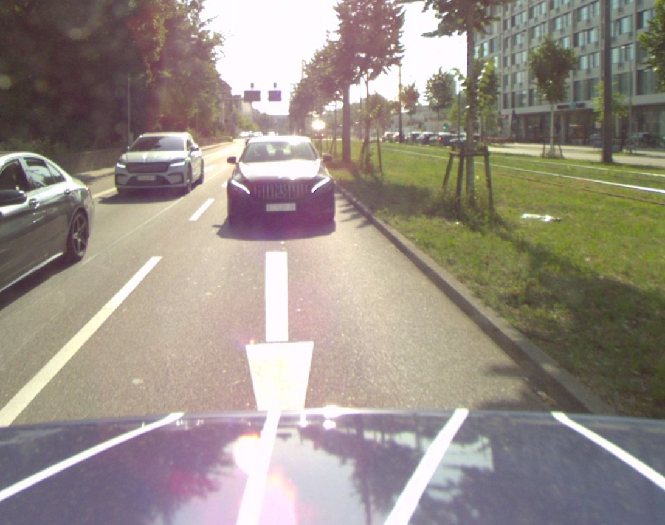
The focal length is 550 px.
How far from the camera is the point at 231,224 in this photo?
917cm

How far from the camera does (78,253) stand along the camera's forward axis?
6.82 metres

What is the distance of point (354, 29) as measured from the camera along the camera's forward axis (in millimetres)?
17186

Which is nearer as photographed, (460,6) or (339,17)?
(460,6)

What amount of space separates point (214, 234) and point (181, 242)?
2.46 ft

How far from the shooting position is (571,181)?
1654 centimetres

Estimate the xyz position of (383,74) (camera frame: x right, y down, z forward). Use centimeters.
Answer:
(166, -621, 1782)

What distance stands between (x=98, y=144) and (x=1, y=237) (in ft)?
78.1

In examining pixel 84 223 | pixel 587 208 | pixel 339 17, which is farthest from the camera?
pixel 339 17

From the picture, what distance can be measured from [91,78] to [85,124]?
225 centimetres

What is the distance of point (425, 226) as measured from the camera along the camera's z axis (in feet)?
28.8

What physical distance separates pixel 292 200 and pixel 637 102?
157 feet

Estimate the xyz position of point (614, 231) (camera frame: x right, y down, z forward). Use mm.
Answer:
(4161, -545, 8939)

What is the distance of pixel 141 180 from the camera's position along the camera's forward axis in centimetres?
1305

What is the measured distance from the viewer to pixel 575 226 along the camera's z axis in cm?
936

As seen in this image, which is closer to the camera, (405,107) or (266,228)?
(266,228)

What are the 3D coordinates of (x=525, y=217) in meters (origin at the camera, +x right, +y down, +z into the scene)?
(3.32, -0.86, 10.24)

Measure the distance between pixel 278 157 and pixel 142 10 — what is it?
43.6 feet

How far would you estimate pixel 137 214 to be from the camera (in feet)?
36.8

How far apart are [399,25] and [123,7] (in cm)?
1017

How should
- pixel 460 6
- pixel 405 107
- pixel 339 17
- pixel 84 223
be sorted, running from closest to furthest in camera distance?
pixel 84 223
pixel 460 6
pixel 339 17
pixel 405 107

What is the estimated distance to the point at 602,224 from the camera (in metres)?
9.62
